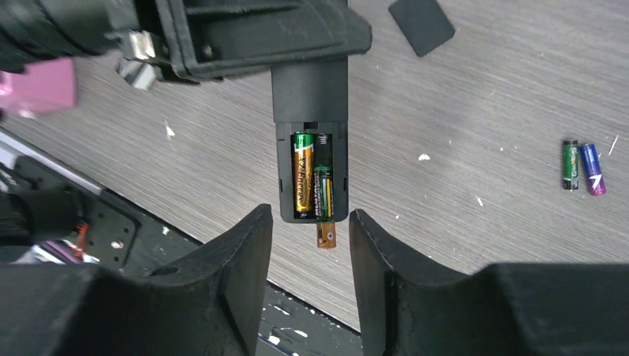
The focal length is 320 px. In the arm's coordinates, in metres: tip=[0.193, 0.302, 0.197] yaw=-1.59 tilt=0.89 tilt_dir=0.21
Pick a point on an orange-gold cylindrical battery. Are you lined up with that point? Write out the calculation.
Orange-gold cylindrical battery: at (304, 144)
Spot straight below the gripper: (320, 210)
Gap right in the image ≈ -0.007 m
Gap up in the image ≈ 0.034 m
Image right, in the arm's axes = (cos(yaw), sin(yaw)) = (cos(-1.59), sin(-1.59)) = (-0.019, -1.000)
Image up, in the arm's axes = (-sin(yaw), cos(yaw)) = (1.000, -0.019)
Move = gap right × image right + gap up × image up = -0.007 × (-0.019, -1.000) + 0.034 × (1.000, -0.019) = (0.034, 0.006) m
Goal = tip + move = (0.193, 0.302) + (0.034, 0.006) = (0.227, 0.308) m
Distance to move = √(0.034² + 0.006²) = 0.035 m
Lined up (within 0.02 m)? 0.035 ≥ 0.02, so no
